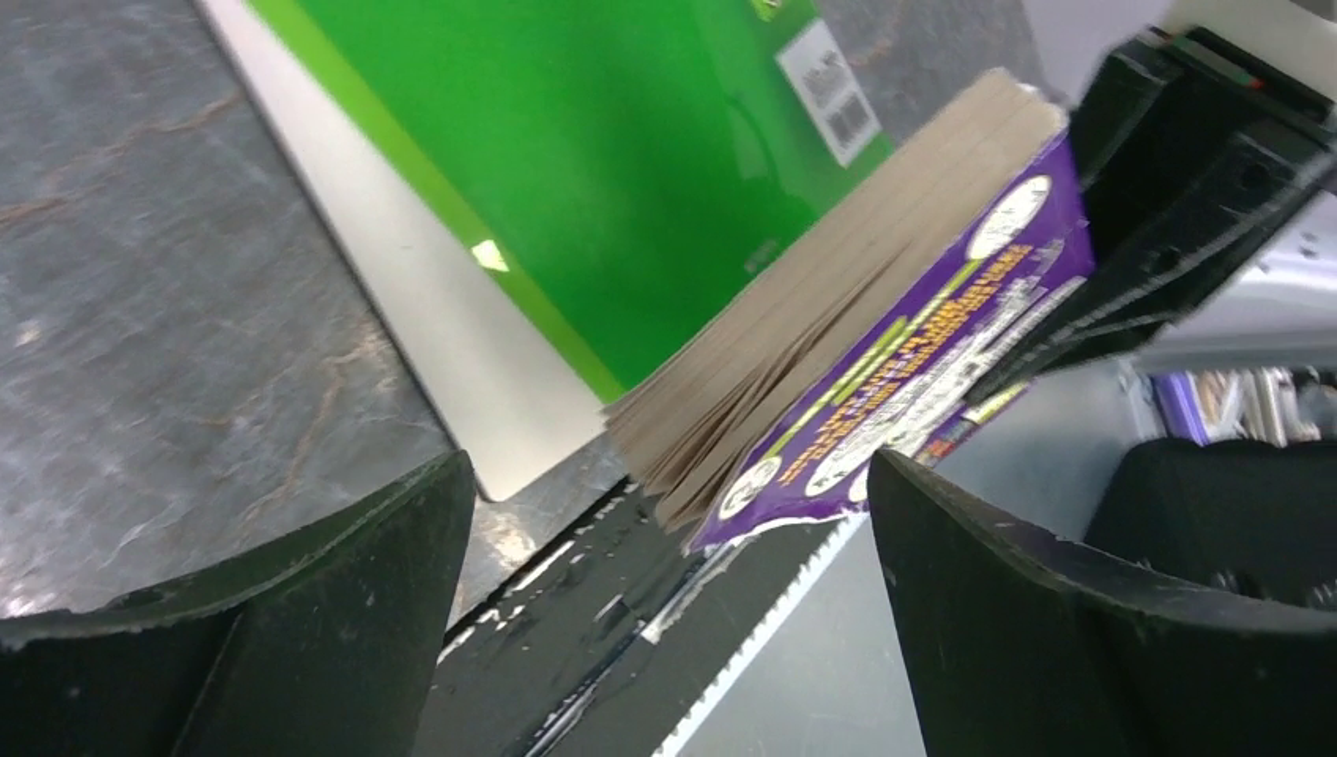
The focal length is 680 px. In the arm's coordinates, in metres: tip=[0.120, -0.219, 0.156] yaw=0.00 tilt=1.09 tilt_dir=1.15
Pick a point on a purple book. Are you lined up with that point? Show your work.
Purple book: pixel (883, 402)
Going straight down, the gripper lands at: (438, 447)
Error right in the image ≈ 0.082 m
Error up in the image ≈ 0.015 m
Image right, in the arm's axes = (cos(yaw), sin(yaw)) = (cos(0.00), sin(0.00)) = (1.000, 0.000)
Image up, in the arm's axes = (-sin(yaw), cos(yaw)) = (0.000, 1.000)
Move = error right × image right + error up × image up = 0.082 × (1.000, 0.000) + 0.015 × (0.000, 1.000) = (0.082, 0.015) m
Target = tip + move = (0.120, -0.219) + (0.082, 0.015) = (0.202, -0.204) m
Distance to move = √(0.082² + 0.015²) = 0.083 m
Lined up (within 0.02 m)? 0.083 ≥ 0.02, so no
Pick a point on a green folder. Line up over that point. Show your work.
Green folder: pixel (601, 130)
Going straight down, the gripper lands at: (438, 447)
Error right in the image ≈ 0.066 m
Error up in the image ≈ 0.140 m
Image right, in the arm's axes = (cos(yaw), sin(yaw)) = (cos(0.00), sin(0.00)) = (1.000, 0.000)
Image up, in the arm's axes = (-sin(yaw), cos(yaw)) = (0.000, 1.000)
Move = error right × image right + error up × image up = 0.066 × (1.000, 0.000) + 0.140 × (0.000, 1.000) = (0.066, 0.140) m
Target = tip + move = (0.120, -0.219) + (0.066, 0.140) = (0.186, -0.079) m
Distance to move = √(0.066² + 0.140²) = 0.155 m
Lined up to begin with (within 0.02 m)? 0.155 ≥ 0.02, so no
